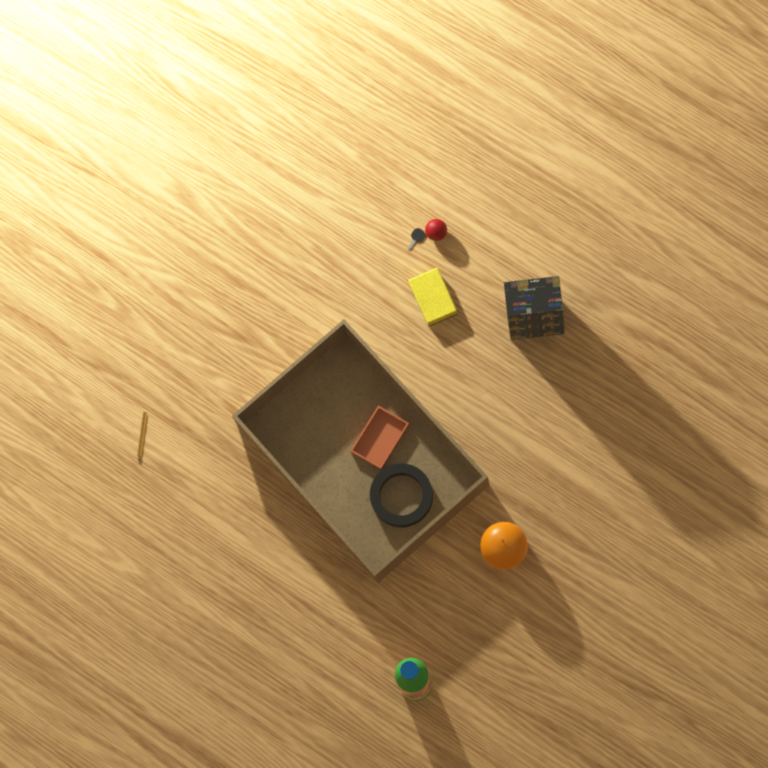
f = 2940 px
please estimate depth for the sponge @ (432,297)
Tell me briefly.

The depth is 5.21 m.

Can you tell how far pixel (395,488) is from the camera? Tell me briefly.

It's roughly 5.15 m from the lens.

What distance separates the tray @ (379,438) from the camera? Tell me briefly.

Roughly 5.17 m.

